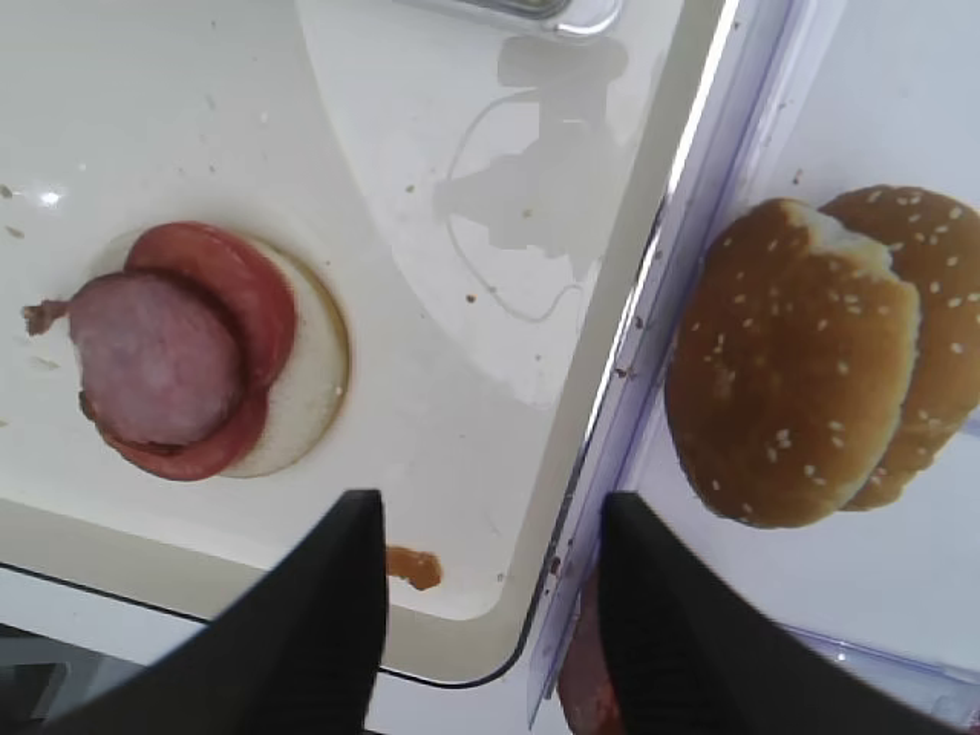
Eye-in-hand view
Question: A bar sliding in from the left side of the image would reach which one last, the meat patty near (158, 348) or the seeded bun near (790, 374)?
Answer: The seeded bun.

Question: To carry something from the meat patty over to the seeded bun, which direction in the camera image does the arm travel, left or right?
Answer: Right.

